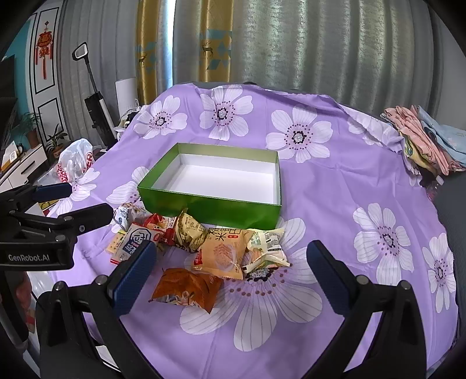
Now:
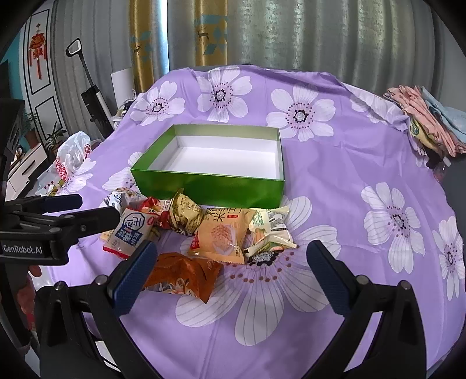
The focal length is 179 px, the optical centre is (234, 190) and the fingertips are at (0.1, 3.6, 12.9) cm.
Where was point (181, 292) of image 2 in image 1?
[186, 303]
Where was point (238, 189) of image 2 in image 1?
[238, 211]
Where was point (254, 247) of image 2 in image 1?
[252, 264]
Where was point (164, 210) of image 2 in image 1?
[168, 227]
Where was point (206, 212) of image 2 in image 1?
[209, 231]
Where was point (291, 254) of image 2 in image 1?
[285, 271]
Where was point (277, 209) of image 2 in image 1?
[273, 230]
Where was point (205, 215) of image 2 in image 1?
[208, 234]
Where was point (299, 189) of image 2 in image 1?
[294, 211]
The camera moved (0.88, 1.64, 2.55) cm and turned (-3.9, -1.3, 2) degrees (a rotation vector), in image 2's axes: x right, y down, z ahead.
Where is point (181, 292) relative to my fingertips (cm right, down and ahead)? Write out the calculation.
In image 1: (186, 303)
Lens distortion: too large to triangulate
Depth by eye ≈ 18.6 cm
Right of the camera ≈ -6.4 cm
Down from the camera ≈ 12.4 cm
Offset = (right, down, depth) − fingertips = (-6.4, 12.4, 18.6) − (0.1, 3.6, 12.9) = (-6.5, 8.8, 5.7) cm
Between the fingers? no
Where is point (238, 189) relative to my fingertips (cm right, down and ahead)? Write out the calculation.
In image 1: (238, 211)
Lens distortion: too large to triangulate
Depth by eye ≈ 27.7 cm
Right of the camera = (x − centre x) × depth ÷ focal length = (238 − 234) × 27.7 ÷ 179 = 0.6 cm
Down from the camera = (y − centre y) × depth ÷ focal length = (189 − 190) × 27.7 ÷ 179 = -0.2 cm
Offset = (right, down, depth) − fingertips = (0.6, -0.2, 27.7) − (0.1, 3.6, 12.9) = (0.5, -3.8, 14.8) cm
Between the fingers? no
